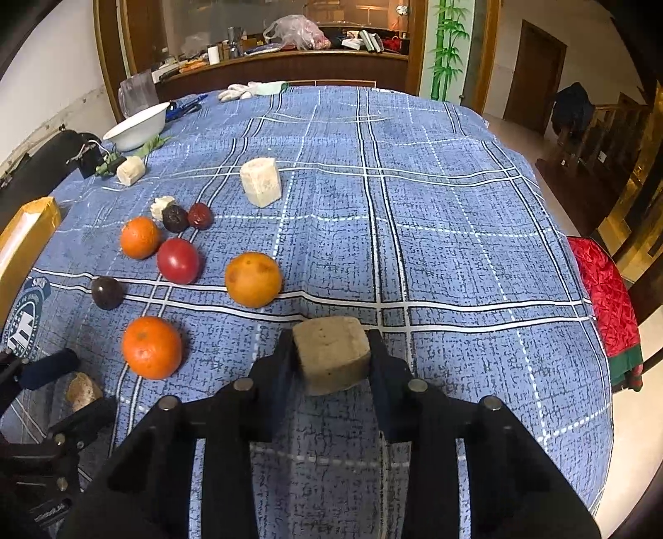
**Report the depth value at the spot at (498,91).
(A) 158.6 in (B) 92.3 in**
(B)

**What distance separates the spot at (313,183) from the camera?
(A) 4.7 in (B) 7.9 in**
(B)

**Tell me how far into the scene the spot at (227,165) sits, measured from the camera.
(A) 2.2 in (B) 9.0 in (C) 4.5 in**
(B)

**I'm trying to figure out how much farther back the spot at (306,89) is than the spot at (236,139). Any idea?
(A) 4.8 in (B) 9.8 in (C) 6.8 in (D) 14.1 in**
(A)

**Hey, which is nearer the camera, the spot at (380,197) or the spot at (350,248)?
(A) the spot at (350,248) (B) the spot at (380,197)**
(A)

